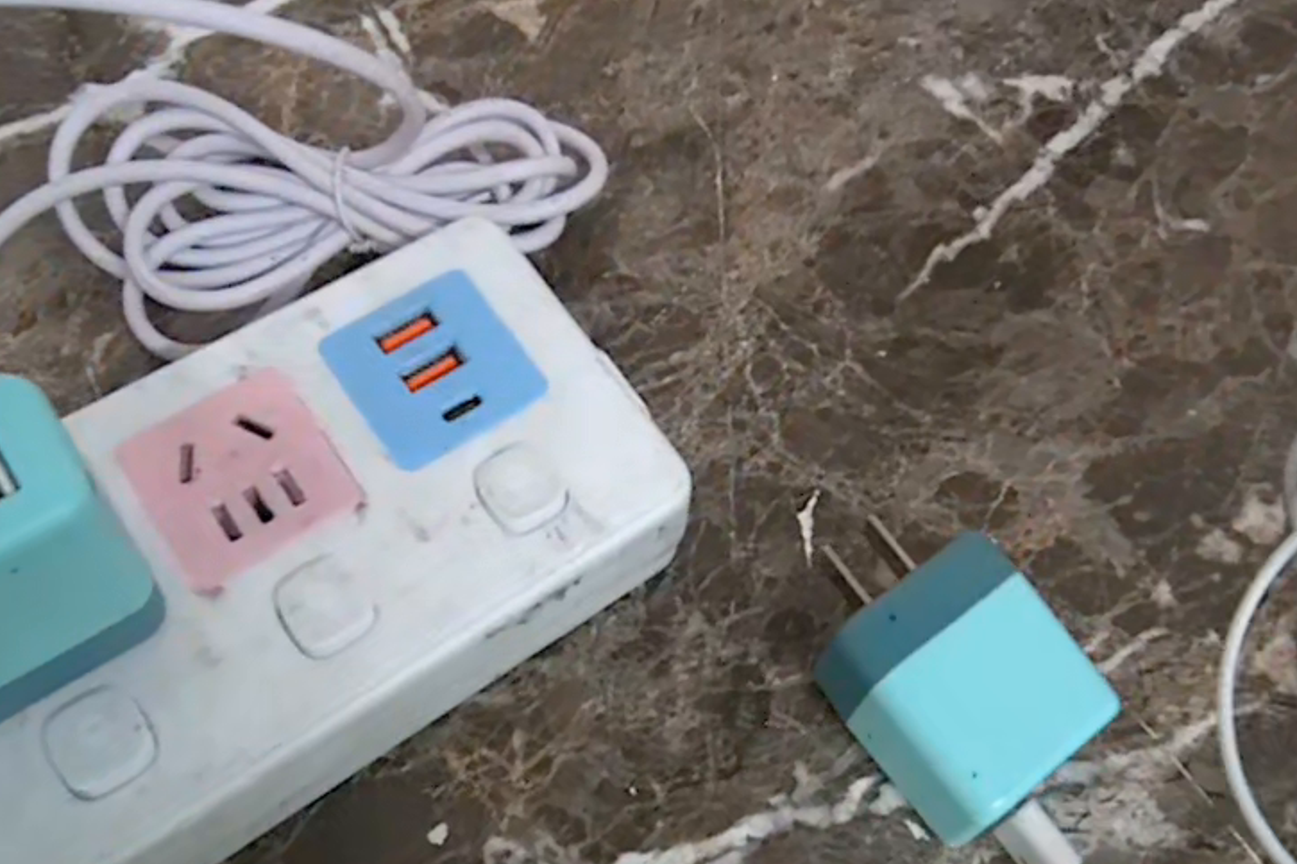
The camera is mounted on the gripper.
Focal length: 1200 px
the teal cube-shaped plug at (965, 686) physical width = 4.4 cm
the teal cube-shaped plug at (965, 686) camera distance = 22.9 cm
